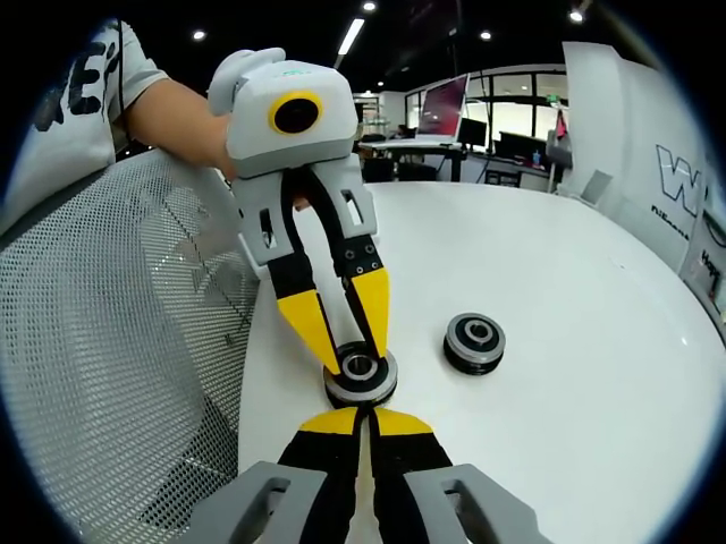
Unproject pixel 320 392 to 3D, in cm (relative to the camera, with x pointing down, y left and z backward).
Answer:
(6.3, 2.7, -13.5)

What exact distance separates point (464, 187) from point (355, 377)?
0.619 m

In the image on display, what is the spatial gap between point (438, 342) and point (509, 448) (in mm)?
91

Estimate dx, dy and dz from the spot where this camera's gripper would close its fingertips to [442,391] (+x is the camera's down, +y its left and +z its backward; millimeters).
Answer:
(1, -44, -7)

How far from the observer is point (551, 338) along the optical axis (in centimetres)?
15.7

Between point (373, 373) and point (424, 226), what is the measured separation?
0.868 ft

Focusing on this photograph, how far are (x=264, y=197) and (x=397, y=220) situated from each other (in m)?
0.260

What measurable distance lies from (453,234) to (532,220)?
24.1 centimetres

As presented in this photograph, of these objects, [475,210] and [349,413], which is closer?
[349,413]

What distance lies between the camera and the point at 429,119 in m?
0.696

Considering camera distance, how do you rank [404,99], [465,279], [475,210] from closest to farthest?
[465,279], [475,210], [404,99]

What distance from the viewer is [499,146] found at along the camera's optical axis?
2116 millimetres

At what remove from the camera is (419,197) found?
466 millimetres

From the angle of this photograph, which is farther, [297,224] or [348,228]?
[297,224]

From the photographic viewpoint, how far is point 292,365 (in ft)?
0.495

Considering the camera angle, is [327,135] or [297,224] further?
[297,224]

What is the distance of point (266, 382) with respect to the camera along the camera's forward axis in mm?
139

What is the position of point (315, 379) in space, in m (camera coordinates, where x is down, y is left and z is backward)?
(0.057, 0.031, -0.143)

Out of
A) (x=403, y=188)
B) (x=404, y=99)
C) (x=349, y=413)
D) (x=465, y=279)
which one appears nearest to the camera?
(x=349, y=413)

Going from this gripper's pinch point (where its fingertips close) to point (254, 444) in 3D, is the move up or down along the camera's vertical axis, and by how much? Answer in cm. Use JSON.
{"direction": "down", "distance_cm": 2.6}

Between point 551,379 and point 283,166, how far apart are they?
0.742ft

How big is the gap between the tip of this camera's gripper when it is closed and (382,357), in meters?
0.024

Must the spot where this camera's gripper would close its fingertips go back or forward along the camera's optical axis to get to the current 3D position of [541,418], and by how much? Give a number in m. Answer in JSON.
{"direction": "back", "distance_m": 0.020}

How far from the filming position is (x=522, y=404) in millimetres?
117

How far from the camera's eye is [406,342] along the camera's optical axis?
16.6 cm

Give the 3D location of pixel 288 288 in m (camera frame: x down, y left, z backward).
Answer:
(0.000, 0.039, -0.119)

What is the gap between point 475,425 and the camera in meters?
0.112
